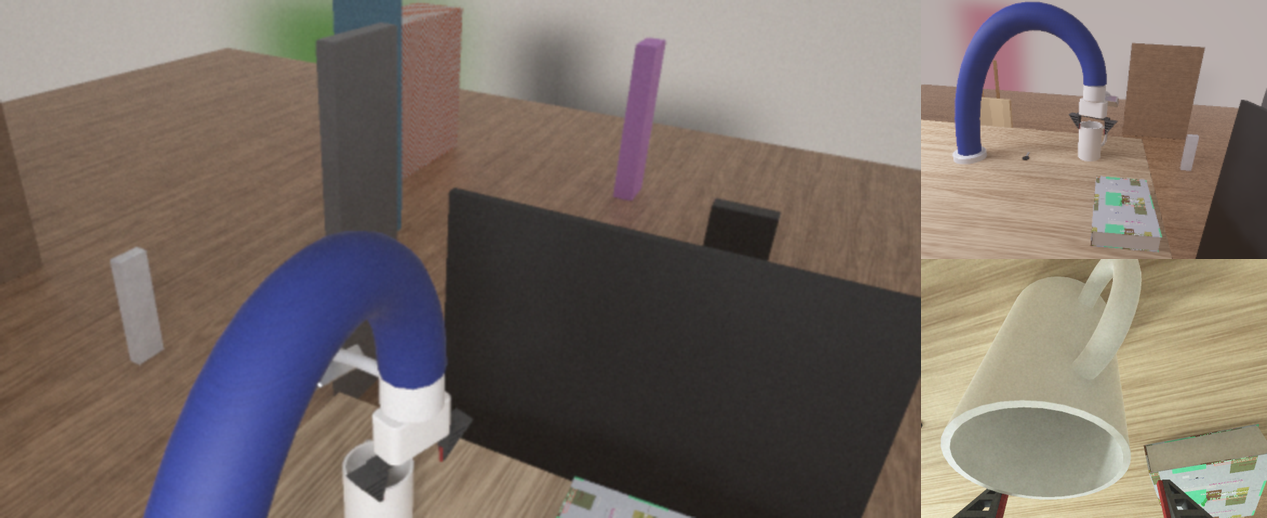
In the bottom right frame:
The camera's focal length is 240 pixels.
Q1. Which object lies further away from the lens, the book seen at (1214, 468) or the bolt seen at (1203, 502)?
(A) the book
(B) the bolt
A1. B

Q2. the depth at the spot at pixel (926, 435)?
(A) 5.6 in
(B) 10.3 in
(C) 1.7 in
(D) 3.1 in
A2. B

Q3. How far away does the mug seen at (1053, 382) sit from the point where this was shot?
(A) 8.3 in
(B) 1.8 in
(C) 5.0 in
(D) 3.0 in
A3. D

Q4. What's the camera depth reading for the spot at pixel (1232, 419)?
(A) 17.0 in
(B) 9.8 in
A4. B

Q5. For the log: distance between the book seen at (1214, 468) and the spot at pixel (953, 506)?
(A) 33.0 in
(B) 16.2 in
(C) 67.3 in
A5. B

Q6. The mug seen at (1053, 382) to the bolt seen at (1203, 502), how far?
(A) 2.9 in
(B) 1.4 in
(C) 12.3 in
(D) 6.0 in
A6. C

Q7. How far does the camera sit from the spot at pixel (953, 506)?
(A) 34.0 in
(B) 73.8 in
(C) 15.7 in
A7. C

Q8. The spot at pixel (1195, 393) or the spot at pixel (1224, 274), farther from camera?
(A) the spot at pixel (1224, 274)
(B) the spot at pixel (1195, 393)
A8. B

